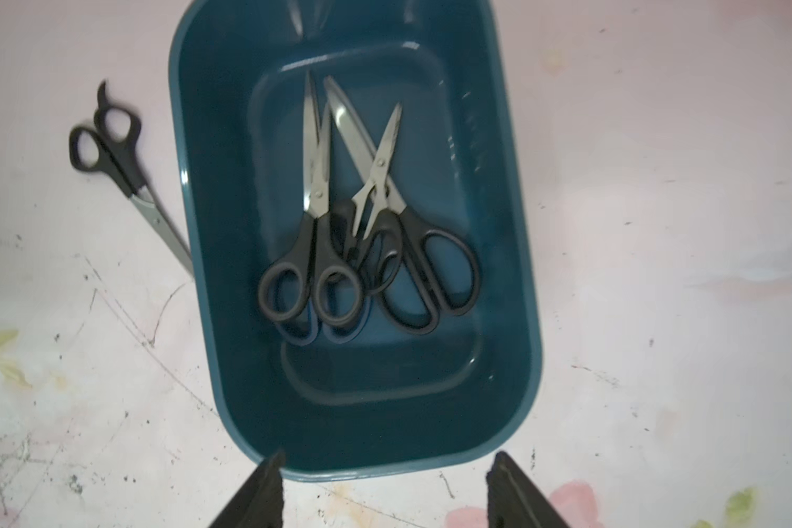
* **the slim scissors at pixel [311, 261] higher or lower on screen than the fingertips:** higher
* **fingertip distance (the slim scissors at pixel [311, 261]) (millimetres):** 143
